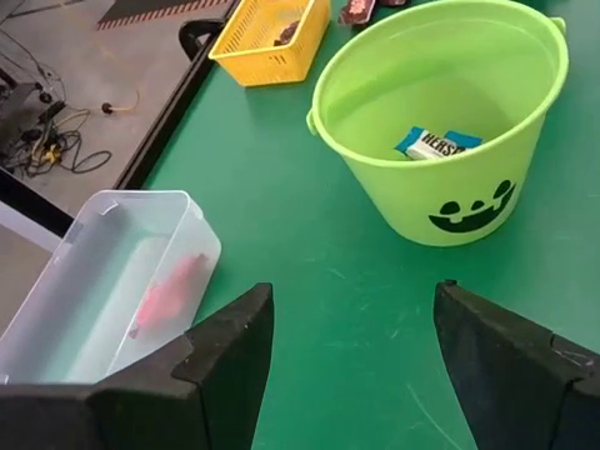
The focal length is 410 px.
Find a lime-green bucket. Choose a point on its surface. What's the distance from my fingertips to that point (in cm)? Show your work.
Where the fingertips would meet: at (356, 299), depth: about 11.0 cm
Lime-green bucket: at (455, 68), depth: about 30.7 cm
Ahead = object depth - fingertip depth = 30.7 - 11.0 = 19.7 cm
Right of the fingertips: about 9.4 cm
Down from the fingertips: about -14.1 cm
Distance = sqrt(ahead^2 + right^2 + down^2) = sqrt(19.7^2 + 9.4^2 + (-14.1)^2) = 26.0 cm
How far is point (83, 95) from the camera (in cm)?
272.0
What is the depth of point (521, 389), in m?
0.07
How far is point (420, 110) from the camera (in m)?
0.34
